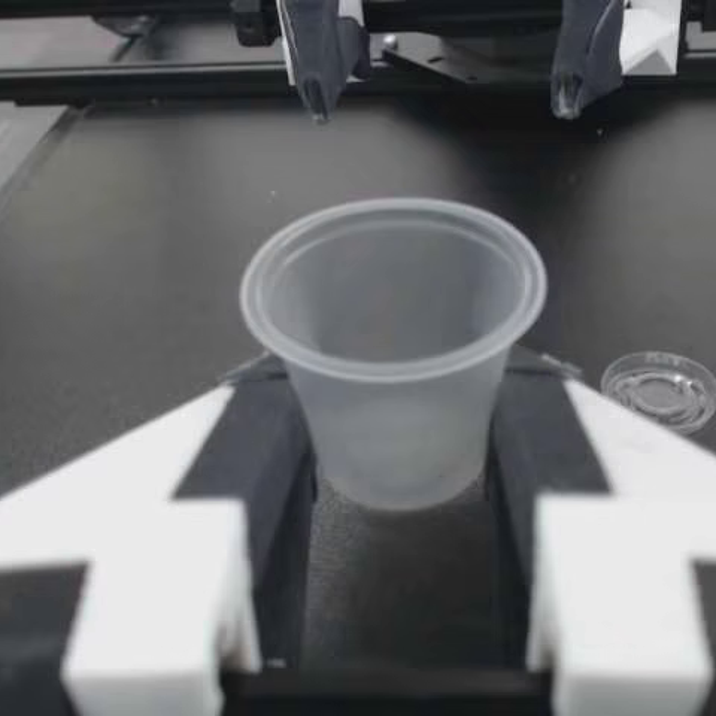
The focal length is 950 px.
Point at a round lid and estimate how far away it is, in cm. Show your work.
Pixel: (660, 391)
Edges: (614, 360), (714, 410)
Apparent size = √((714 - 614)² + (410 - 360)²) = 112 px
Actual size ≈ 4.3 cm
Depth = focal length · actual size / apparent size = 950 · 4.3 / 112 = 36.5 cm
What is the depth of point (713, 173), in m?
0.492
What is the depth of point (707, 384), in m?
0.361
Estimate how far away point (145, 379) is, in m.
0.393
